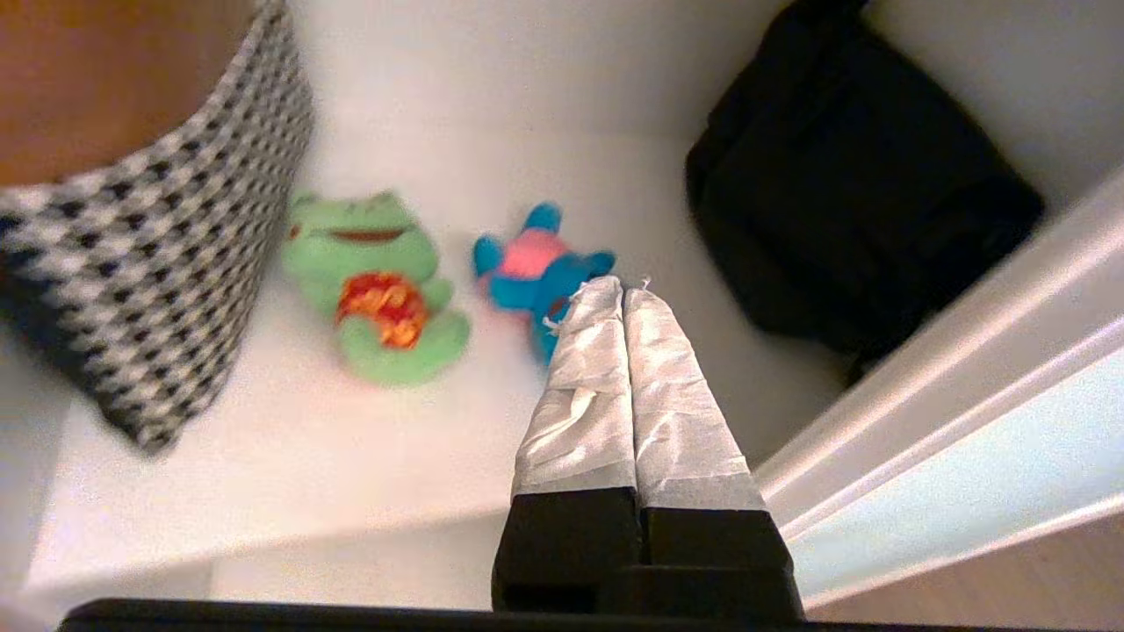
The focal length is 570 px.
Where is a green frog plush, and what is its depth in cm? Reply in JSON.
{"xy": [378, 284], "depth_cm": 47.1}
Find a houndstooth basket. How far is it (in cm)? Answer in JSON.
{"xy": [148, 262], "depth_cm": 31.3}
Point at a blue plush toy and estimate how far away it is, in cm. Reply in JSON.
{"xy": [536, 272], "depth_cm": 52.0}
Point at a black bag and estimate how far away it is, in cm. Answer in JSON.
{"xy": [844, 185], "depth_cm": 59.0}
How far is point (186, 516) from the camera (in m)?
0.379
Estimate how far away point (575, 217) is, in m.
0.695
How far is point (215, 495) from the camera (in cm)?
39.2
